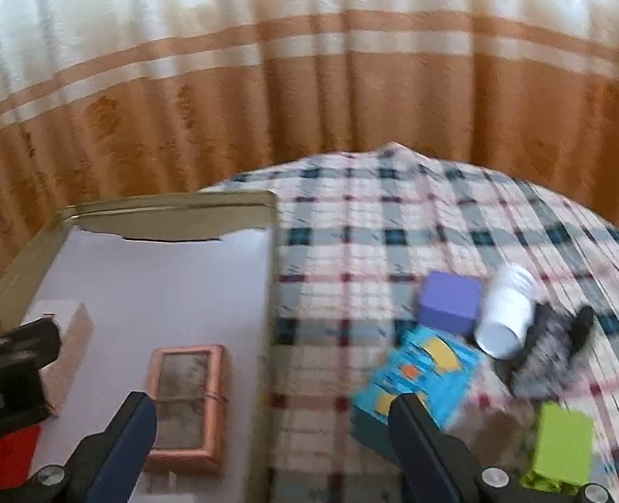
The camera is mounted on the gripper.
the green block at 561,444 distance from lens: 13.1cm
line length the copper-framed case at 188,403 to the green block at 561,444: 18.0cm
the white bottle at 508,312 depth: 20.2cm
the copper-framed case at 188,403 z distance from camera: 16.9cm
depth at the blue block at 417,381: 17.0cm
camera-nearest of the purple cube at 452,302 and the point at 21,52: the purple cube at 452,302
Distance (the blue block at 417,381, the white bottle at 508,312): 7.7cm
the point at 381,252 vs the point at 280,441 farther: the point at 381,252
